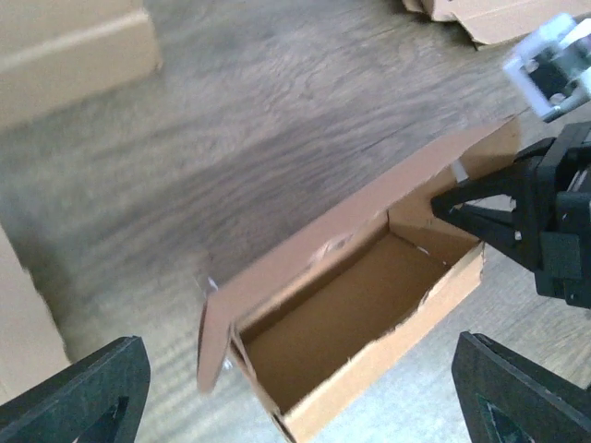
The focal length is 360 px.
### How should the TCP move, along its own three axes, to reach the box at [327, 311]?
The fingertips will meet the box at [327, 311] after a gripper-frame move of 0.021 metres right, 0.108 metres down and 0.155 metres forward.

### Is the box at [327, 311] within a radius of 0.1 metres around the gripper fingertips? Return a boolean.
False

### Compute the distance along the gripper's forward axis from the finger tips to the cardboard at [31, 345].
Close to 0.109 metres.

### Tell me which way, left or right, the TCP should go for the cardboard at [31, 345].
Left, that's it.

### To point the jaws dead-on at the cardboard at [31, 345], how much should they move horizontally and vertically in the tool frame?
The gripper should go 0.178 metres left and 0.101 metres down.

